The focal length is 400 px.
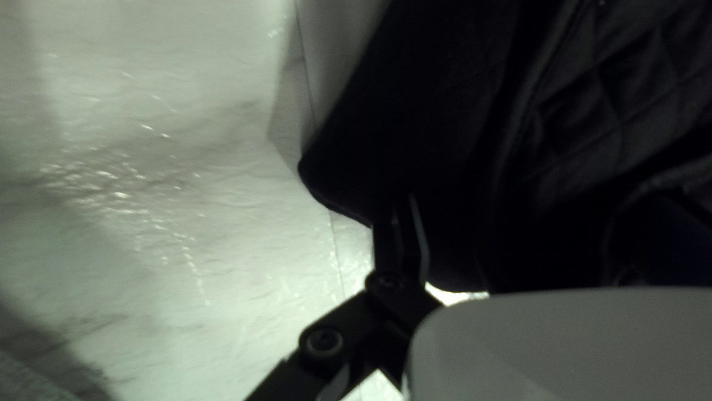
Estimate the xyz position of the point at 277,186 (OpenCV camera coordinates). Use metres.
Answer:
(-0.036, -0.011, 0.181)

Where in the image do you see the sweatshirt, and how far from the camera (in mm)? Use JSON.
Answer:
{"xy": [475, 111], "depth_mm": 169}

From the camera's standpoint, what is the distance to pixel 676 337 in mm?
68

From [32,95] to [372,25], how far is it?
0.14 metres

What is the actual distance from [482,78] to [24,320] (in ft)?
0.69

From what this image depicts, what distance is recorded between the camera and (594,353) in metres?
0.07

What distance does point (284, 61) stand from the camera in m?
0.17

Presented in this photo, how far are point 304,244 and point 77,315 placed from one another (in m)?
0.10

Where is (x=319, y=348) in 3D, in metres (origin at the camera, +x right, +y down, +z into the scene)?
(-0.009, 0.031, 0.090)

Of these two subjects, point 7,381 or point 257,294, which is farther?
point 257,294

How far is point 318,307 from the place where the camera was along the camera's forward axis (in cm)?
19.8

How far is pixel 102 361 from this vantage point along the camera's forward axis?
0.17 meters

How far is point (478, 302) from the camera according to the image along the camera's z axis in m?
0.08

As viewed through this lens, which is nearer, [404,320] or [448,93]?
[404,320]

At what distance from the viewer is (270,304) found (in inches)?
7.48

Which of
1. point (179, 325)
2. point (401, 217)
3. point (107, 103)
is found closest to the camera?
point (401, 217)

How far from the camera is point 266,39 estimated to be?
0.17m

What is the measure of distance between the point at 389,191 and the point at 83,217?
0.12m
